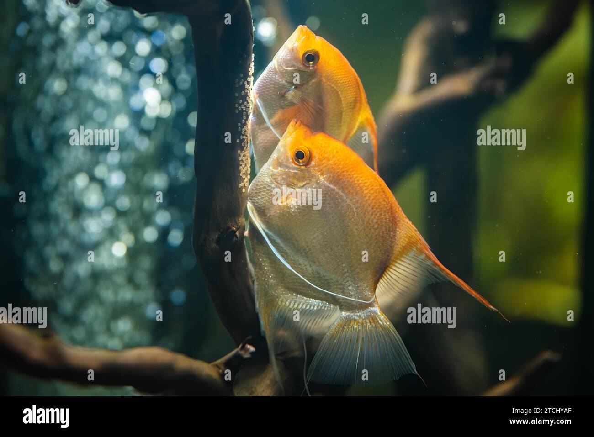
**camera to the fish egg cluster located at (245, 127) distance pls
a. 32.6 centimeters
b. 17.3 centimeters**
b.

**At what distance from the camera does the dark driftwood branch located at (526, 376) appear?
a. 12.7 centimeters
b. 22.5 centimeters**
b.

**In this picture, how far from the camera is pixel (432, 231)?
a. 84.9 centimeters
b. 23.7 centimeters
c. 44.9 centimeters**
b.

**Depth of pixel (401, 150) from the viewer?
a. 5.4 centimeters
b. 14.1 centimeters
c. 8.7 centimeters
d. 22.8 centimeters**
d.

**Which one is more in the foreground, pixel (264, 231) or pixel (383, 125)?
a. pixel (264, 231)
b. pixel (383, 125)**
a.

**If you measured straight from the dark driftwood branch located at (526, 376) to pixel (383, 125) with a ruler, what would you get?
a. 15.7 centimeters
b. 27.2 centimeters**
a.

